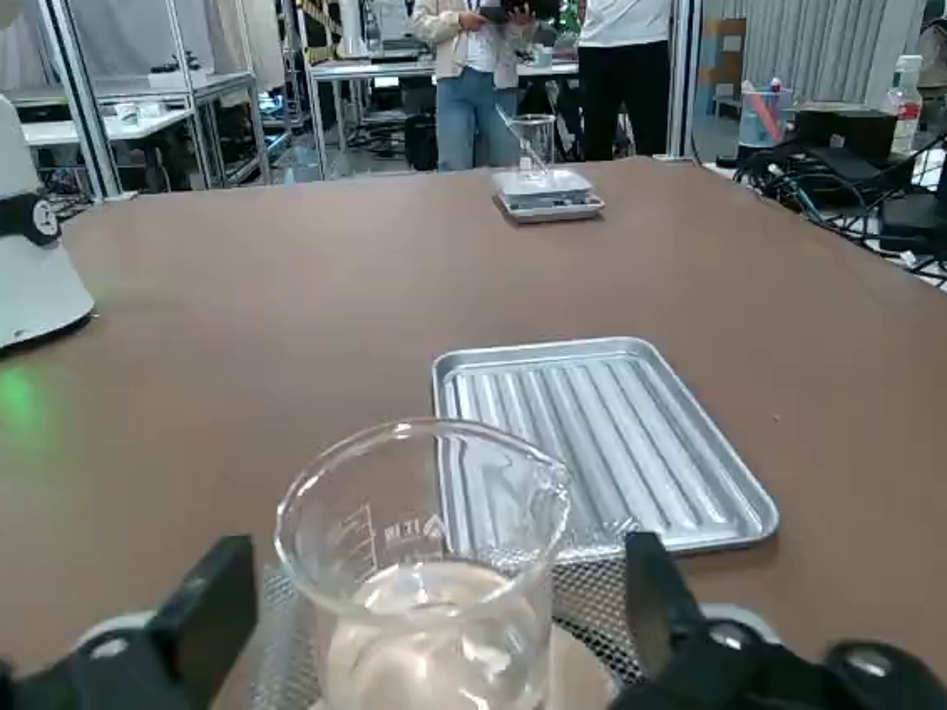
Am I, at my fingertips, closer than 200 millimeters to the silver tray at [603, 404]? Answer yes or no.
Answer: no
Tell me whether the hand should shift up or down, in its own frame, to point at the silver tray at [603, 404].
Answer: down
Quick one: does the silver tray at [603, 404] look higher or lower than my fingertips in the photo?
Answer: higher
